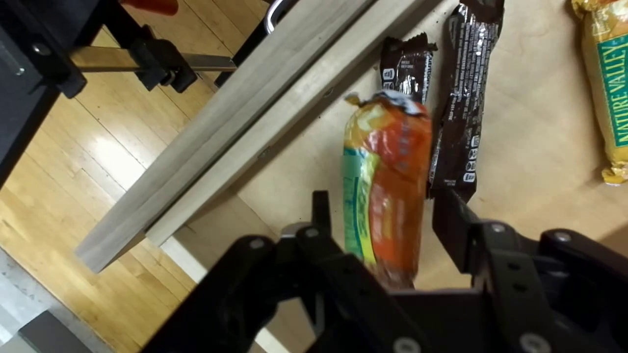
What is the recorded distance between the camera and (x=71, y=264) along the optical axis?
1.314 metres

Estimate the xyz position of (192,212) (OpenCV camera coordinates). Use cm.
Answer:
(-7.4, 2.4, 21.2)

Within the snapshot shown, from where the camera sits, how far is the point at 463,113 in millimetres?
228

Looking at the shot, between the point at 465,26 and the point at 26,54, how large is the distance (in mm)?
233

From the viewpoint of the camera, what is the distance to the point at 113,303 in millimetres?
1330

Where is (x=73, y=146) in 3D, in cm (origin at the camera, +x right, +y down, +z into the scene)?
(-79.1, -8.3, 116.2)

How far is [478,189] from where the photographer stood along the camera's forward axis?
0.268 metres

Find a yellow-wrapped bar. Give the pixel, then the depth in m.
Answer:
(613, 88), 0.214 m

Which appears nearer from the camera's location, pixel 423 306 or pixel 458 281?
pixel 423 306

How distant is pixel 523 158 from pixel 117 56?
0.969 feet

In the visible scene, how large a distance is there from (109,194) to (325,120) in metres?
1.160

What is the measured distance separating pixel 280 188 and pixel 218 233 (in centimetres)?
6.6

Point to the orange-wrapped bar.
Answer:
(387, 181)

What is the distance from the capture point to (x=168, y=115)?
1069 millimetres

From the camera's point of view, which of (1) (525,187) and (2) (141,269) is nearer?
(1) (525,187)

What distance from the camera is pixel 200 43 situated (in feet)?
3.237

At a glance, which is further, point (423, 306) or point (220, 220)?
point (220, 220)

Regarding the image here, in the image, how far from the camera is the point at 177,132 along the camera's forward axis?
1080mm

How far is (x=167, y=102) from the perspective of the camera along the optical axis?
1058 mm
